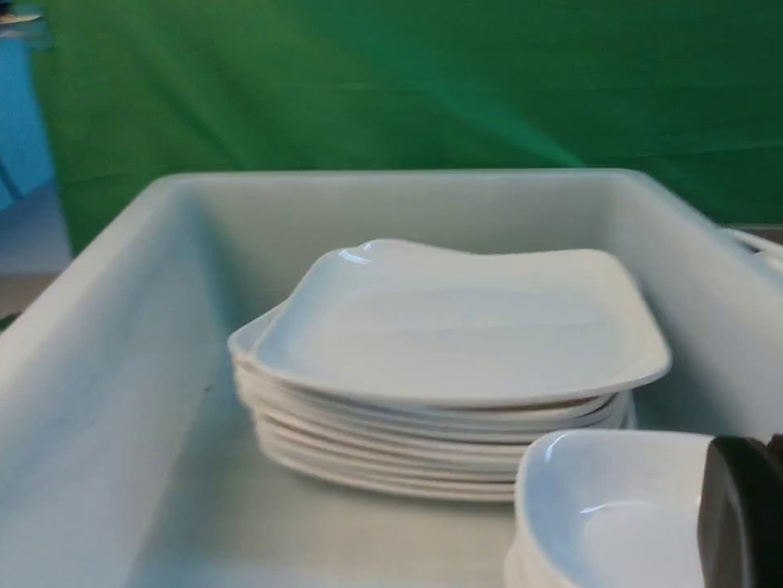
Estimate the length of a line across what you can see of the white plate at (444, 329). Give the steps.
Real size: about 24.5 cm
Edge pixels: (271, 325), (658, 329)
Size in pixels = sqrt((658 - 271)^2 + (329 - 325)^2) = 387 px
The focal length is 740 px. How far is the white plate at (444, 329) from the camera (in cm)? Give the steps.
Depth = focal length * real size / size in pixels = 740 * 24.5 / 387 = 46.8 cm
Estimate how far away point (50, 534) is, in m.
0.321
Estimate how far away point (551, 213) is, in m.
0.654
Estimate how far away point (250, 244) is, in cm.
63.3
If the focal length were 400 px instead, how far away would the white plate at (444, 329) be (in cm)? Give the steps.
Depth = focal length * real size / size in pixels = 400 * 24.5 / 387 = 25.3 cm
